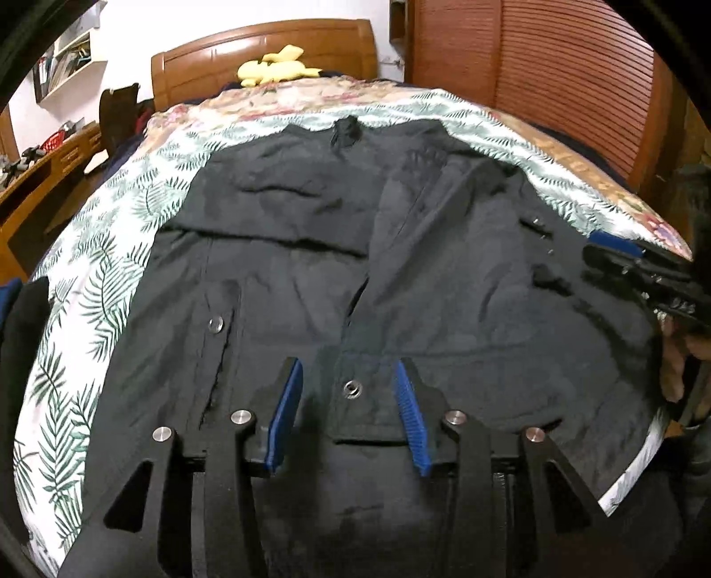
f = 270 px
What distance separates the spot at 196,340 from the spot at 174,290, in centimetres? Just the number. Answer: 6.6
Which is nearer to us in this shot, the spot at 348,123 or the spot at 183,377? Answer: spot at 183,377
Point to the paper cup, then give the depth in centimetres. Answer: paper cup not visible
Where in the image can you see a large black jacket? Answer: 356,249
